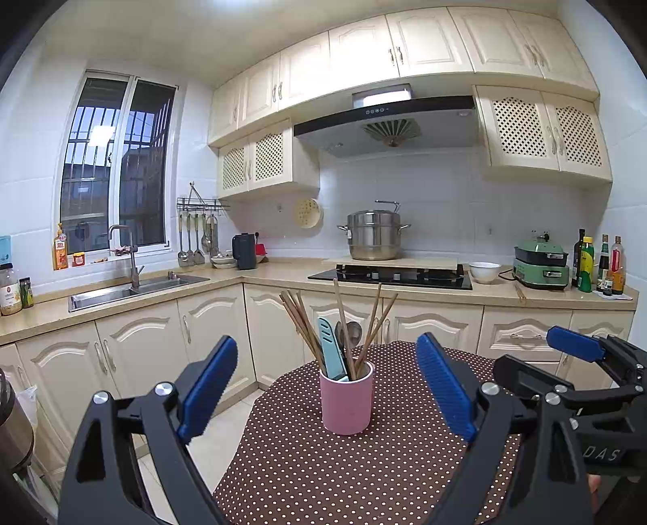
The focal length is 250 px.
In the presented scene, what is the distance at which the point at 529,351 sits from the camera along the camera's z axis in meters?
0.684

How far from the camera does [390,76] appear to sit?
90.9 cm

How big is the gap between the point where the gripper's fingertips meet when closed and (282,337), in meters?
1.212

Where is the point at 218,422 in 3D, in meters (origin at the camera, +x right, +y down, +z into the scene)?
(-0.602, 0.858, 1.122)

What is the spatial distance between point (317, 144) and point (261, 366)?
139.0 cm

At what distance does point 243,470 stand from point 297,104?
5.091 ft

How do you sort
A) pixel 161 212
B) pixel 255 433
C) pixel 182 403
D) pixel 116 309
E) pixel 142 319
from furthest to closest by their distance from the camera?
1. pixel 161 212
2. pixel 142 319
3. pixel 116 309
4. pixel 255 433
5. pixel 182 403

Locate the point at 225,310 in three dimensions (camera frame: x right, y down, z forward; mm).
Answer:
(-544, 218, 1261)

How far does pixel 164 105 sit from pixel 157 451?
7.121 ft

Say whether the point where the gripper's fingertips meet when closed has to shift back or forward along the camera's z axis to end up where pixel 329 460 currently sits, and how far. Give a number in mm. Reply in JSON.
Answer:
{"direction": "forward", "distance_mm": 148}

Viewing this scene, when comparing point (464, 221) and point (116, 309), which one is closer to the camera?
point (116, 309)

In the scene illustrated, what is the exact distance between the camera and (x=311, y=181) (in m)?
1.590

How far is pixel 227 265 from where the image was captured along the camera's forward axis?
5.429ft

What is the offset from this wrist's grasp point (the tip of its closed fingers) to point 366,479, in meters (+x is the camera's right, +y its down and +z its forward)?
(0.055, 0.242, 0.109)

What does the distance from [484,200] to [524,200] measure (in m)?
0.260

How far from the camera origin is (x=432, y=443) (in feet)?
0.941

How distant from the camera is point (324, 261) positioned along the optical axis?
154.2cm

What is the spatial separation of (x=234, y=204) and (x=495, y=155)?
1881 millimetres

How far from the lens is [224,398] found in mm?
1237

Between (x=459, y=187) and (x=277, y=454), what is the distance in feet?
4.809

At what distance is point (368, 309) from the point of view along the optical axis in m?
1.011

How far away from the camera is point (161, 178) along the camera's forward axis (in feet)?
4.641

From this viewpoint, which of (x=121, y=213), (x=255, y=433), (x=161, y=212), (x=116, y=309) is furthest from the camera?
(x=161, y=212)

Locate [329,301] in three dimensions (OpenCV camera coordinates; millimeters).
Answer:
(16, 139, 1101)

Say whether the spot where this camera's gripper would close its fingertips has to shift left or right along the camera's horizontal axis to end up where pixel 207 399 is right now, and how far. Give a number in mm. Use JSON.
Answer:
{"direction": "left", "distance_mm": 47}

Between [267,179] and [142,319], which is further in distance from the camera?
[267,179]
